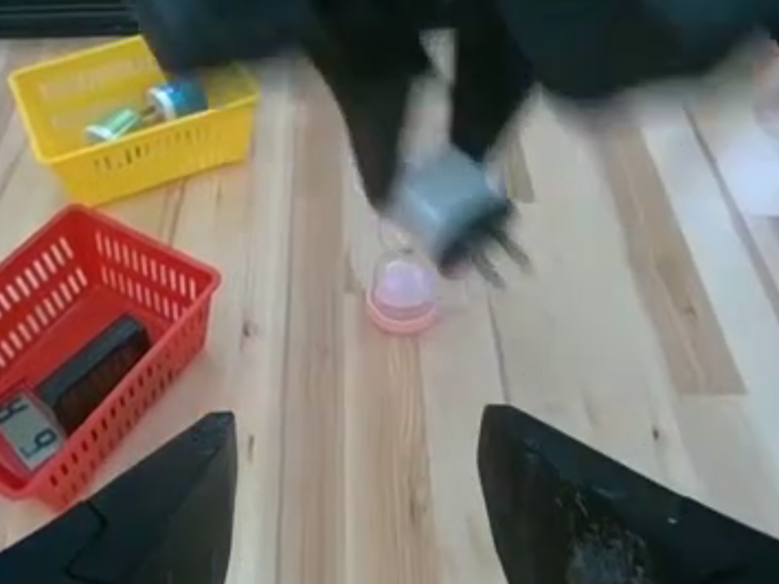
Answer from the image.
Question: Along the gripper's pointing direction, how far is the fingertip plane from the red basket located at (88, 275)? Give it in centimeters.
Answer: 33 cm

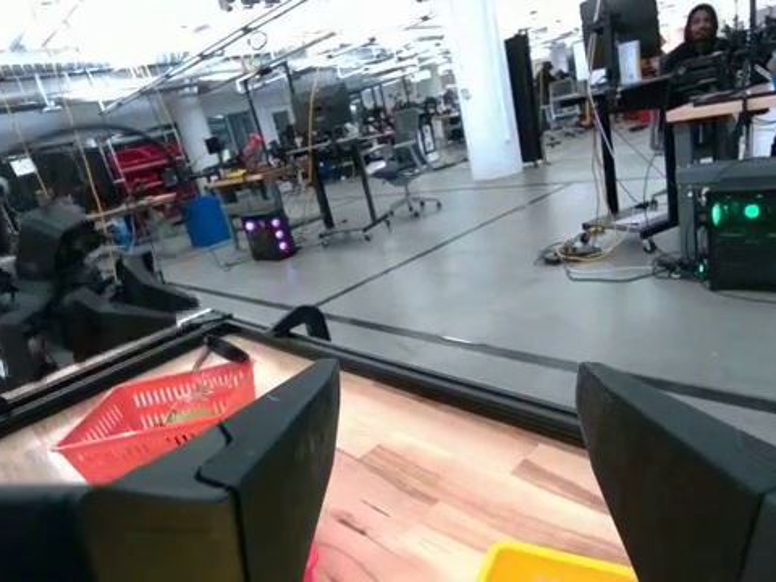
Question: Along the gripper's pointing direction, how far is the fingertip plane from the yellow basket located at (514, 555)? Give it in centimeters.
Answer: 9 cm

